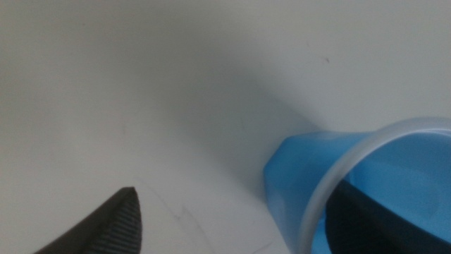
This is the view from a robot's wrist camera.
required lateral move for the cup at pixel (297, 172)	right
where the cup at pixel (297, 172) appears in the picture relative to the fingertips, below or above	above
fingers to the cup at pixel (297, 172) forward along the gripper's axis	3 cm
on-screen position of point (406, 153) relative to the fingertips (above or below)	above
